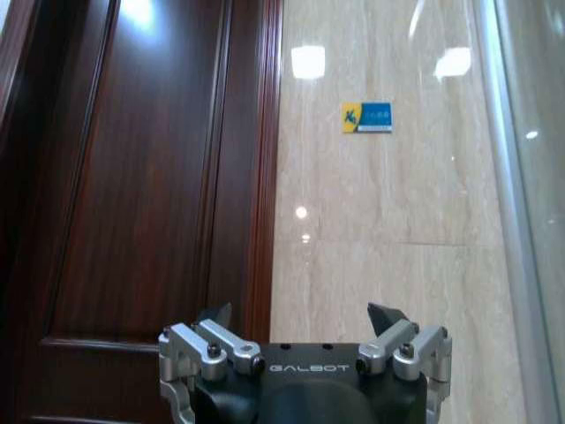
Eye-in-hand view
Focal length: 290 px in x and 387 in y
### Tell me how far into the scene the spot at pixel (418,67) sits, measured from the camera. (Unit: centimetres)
The camera is 76.9 cm from the spot at pixel (418,67).

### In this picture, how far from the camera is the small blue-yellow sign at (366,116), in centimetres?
75.0 cm or so.

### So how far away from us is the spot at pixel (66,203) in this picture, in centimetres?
The camera is 88.9 cm from the spot at pixel (66,203).

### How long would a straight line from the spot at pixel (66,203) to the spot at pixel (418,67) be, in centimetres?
Approximately 108.2 cm.

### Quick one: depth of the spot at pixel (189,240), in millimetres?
The camera is 825 mm from the spot at pixel (189,240).

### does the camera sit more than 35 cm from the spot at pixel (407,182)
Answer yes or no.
Yes.

